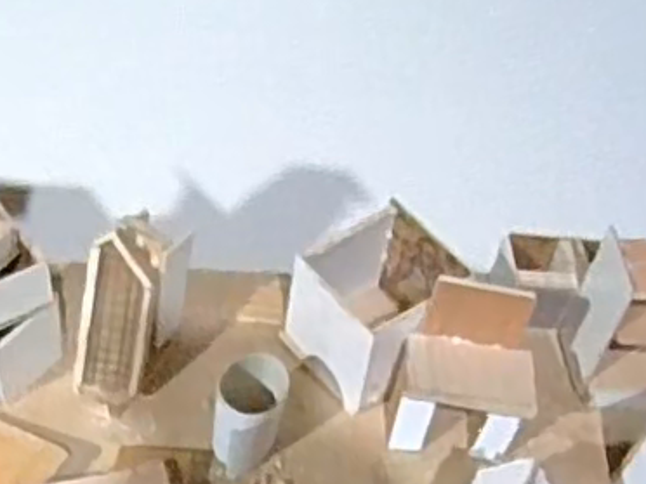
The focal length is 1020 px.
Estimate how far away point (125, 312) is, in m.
0.640
